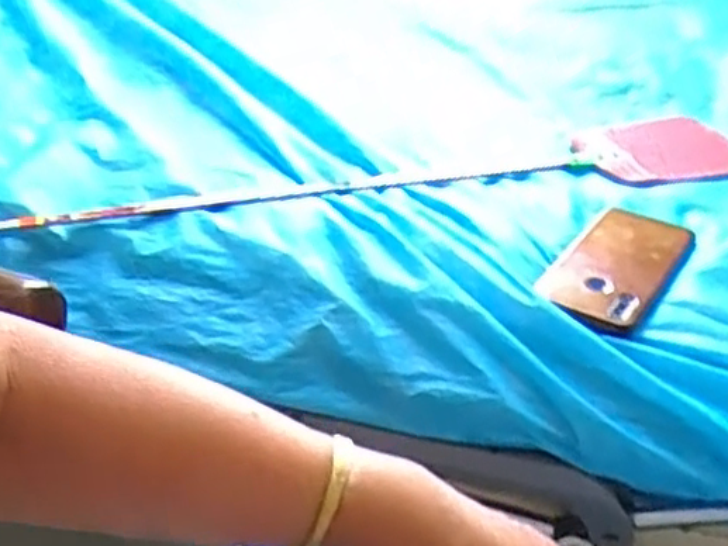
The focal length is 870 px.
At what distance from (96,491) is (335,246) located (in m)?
0.37

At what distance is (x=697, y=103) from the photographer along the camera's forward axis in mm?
949

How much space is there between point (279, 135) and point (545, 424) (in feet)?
1.32

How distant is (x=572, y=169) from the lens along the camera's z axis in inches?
32.29

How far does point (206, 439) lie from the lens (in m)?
0.34

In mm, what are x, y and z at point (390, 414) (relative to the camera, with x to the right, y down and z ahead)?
(18, 97, 597)

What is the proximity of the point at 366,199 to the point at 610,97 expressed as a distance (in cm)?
33.7

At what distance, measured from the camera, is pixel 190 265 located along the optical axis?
688mm

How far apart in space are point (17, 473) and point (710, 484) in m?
0.42

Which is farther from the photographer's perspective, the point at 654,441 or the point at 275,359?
the point at 275,359

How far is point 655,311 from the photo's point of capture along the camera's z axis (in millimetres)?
630

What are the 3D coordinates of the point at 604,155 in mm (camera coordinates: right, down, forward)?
(228, -111, 832)

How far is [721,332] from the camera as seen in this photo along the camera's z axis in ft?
2.00

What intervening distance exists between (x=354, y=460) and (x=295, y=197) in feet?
1.32

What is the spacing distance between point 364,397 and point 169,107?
1.437 feet

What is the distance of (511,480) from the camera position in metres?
0.60

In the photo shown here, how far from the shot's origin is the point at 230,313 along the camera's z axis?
0.66 m

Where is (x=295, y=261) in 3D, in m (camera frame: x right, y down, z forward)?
(-0.053, -0.009, 0.671)

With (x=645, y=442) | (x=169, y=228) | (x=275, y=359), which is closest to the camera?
(x=645, y=442)

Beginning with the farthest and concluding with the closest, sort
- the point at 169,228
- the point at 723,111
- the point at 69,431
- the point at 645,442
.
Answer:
the point at 723,111 → the point at 169,228 → the point at 645,442 → the point at 69,431

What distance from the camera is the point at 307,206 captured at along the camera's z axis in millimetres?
733

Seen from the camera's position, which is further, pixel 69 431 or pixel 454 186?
pixel 454 186

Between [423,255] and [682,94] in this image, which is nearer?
[423,255]
